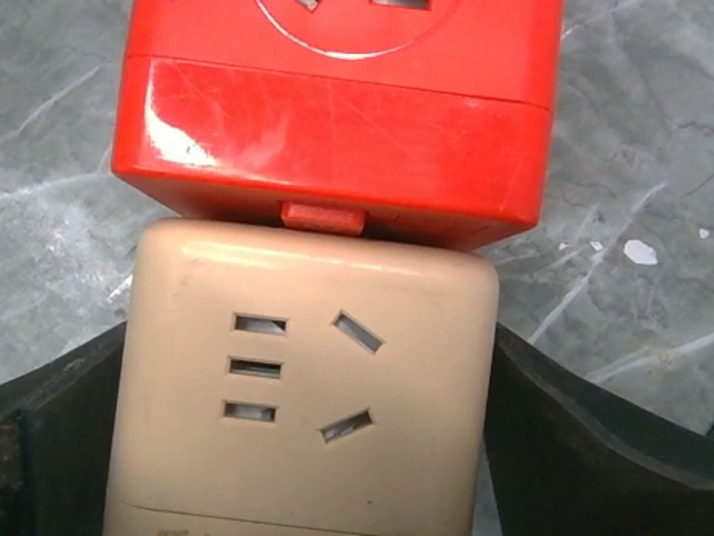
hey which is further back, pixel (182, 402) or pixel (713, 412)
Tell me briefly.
Of the pair pixel (182, 402) and pixel (713, 412), the one farther out is pixel (713, 412).

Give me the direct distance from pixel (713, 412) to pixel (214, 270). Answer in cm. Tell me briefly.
The vector from pixel (713, 412) to pixel (214, 270) has a length of 13.0 cm.

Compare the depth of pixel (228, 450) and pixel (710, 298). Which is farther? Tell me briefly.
Of pixel (228, 450) and pixel (710, 298), the one sitting further away is pixel (710, 298).

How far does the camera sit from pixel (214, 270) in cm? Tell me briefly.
Pixel (214, 270) appears at a camera distance of 9.3 cm.

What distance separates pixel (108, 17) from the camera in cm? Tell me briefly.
In camera coordinates, pixel (108, 17) has a depth of 14.8 cm.

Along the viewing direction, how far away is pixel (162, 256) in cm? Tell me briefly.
Looking through the camera, pixel (162, 256) is about 9.3 cm away.

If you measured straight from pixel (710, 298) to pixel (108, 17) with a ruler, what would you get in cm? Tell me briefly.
The real-world distance between pixel (710, 298) and pixel (108, 17) is approximately 15.3 cm.

